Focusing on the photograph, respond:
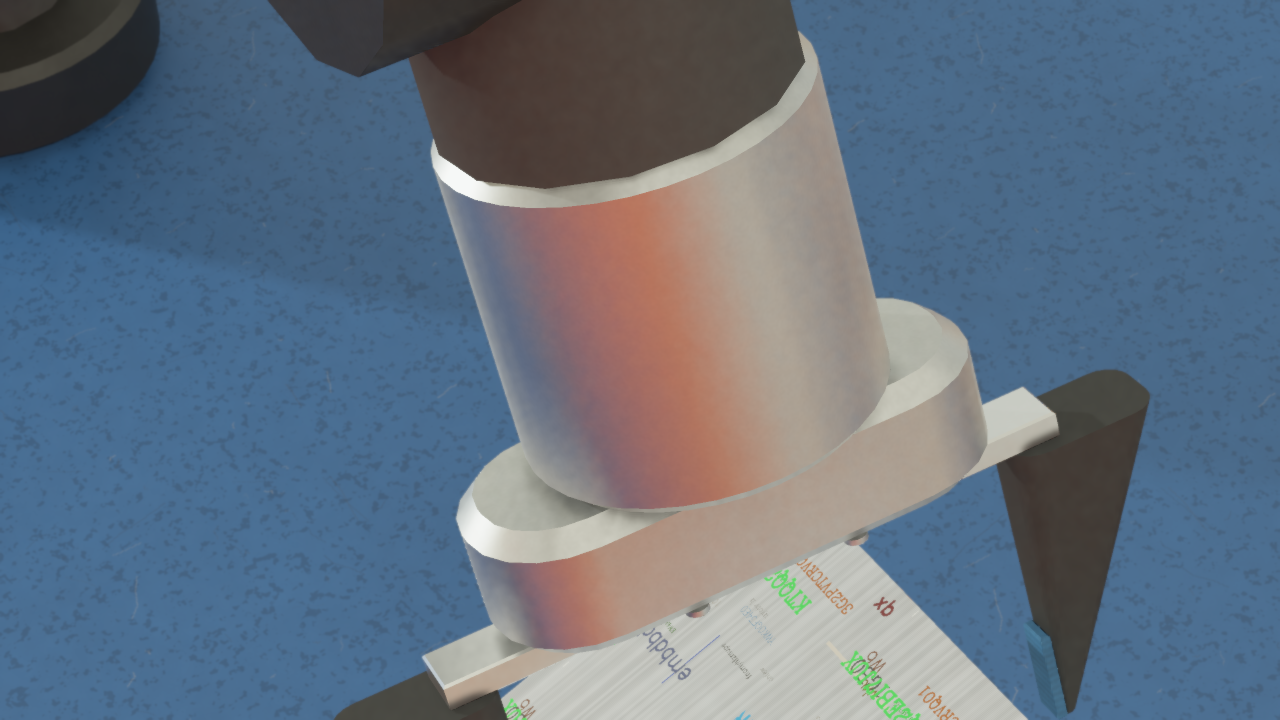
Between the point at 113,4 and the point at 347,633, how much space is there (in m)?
0.26

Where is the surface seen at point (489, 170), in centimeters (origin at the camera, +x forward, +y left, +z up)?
(56.1, 2.6, 3.3)

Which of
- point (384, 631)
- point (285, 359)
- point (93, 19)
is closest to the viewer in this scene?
point (384, 631)

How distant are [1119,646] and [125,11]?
1.314 feet

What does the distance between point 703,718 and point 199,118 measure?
46.5 cm

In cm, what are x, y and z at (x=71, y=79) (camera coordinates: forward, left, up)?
(106.5, 18.7, 9.2)

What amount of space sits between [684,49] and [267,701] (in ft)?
1.35

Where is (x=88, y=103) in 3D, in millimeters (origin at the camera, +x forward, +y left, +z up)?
(1077, 184, 85)

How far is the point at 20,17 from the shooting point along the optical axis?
1.07 meters

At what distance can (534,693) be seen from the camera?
718mm

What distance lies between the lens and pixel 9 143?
3.511 ft

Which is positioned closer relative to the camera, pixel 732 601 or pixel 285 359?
pixel 732 601

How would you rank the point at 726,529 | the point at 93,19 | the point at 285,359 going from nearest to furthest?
the point at 726,529 < the point at 285,359 < the point at 93,19

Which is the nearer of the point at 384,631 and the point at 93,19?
the point at 384,631

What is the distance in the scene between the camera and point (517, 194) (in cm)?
55.9

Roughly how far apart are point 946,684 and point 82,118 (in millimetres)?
517

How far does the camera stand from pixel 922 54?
1.10 metres

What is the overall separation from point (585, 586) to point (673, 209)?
3.19 inches

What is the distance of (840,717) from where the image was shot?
659 millimetres

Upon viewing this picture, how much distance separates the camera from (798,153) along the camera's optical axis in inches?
22.26

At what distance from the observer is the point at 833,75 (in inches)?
42.97

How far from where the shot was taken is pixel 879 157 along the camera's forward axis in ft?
3.48

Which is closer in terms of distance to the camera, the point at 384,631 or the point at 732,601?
the point at 732,601
